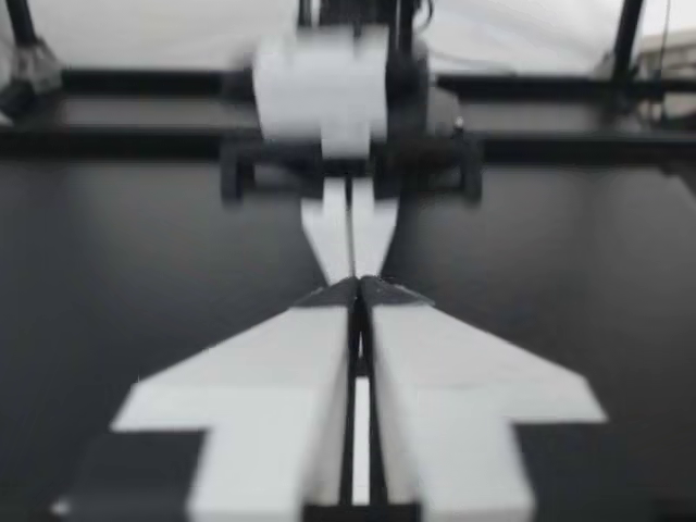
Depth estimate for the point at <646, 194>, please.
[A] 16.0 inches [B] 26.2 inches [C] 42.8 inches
B
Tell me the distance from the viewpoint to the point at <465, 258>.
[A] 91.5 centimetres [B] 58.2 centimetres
B
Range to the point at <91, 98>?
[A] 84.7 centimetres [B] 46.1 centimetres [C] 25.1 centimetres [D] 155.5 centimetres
A
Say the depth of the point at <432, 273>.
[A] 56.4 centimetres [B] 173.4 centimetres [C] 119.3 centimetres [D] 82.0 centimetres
A
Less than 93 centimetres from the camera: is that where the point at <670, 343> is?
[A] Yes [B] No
A
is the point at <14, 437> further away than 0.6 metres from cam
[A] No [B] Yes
A
